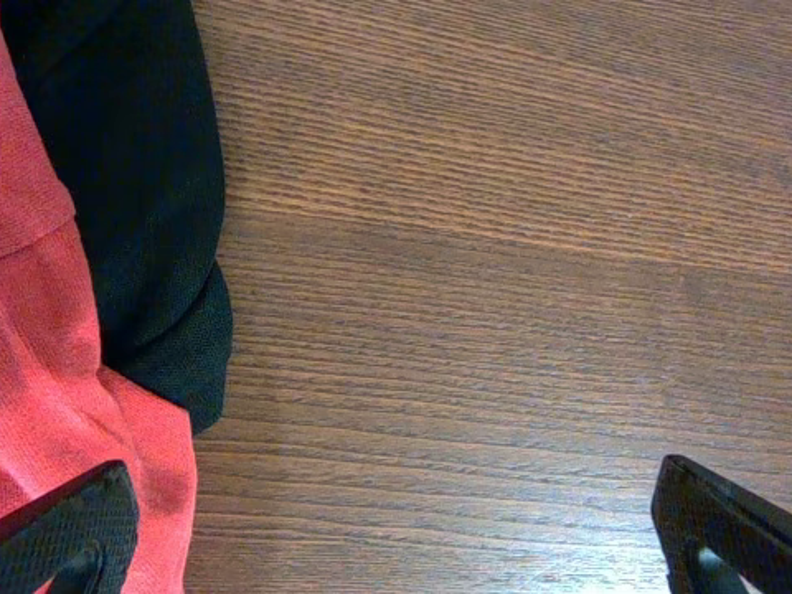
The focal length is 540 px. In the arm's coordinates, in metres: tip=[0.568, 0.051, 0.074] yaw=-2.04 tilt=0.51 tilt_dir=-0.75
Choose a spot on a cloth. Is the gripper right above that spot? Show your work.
Cloth: at (4, 413)
Where the gripper would land: (357, 411)
Offset right in the image ≈ -0.081 m
Offset up in the image ≈ 0.008 m
Image right, in the arm's axes = (cos(yaw), sin(yaw)) = (cos(-2.04), sin(-2.04)) = (-0.452, -0.892)
Image up, in the arm's axes = (-sin(yaw), cos(yaw)) = (0.892, -0.452)
Move = offset right · image right + offset up · image up = -0.081 · (-0.452, -0.892) + 0.008 · (0.892, -0.452) = (0.044, 0.069) m
New position = tip + move = (0.568, 0.051) + (0.044, 0.069) = (0.612, 0.120) m
Distance to move = √(0.044² + 0.069²) = 0.082 m
Lined up (within 0.02 m)? 0.082 ≥ 0.02, so no
